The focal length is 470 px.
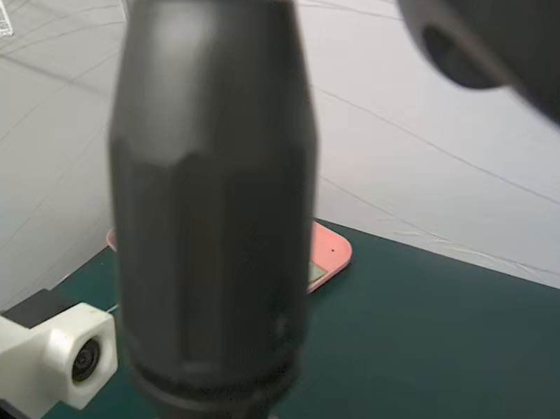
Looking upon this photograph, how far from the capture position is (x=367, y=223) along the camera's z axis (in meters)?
0.652

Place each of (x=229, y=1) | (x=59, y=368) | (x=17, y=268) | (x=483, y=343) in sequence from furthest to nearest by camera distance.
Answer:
(x=17, y=268) → (x=483, y=343) → (x=59, y=368) → (x=229, y=1)

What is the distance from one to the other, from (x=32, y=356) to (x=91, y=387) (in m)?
0.032

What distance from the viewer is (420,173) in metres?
0.577

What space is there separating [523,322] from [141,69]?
541mm

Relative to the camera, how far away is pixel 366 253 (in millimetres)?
621

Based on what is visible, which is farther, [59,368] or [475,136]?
[475,136]

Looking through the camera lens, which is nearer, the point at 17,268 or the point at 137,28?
the point at 137,28

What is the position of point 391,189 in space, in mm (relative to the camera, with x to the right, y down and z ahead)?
(130, -24, 607)

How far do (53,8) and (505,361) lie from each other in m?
0.634

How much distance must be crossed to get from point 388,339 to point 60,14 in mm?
547

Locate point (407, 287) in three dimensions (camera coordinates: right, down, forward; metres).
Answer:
(0.137, 0.080, 0.567)

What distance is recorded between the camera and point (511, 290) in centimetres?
55.3

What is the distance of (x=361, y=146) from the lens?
59.9 centimetres

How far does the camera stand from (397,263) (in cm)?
60.3

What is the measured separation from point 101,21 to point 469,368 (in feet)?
1.964

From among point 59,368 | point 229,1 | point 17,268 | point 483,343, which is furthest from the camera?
point 17,268

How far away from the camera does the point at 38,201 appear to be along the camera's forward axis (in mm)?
615

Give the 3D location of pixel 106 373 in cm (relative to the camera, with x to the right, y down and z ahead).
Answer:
(-8.2, 7.2, 21.6)

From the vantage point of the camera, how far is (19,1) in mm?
539

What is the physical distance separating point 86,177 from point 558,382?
0.593 m

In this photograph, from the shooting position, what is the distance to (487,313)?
1.733ft

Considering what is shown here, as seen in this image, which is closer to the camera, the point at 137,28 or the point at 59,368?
the point at 137,28
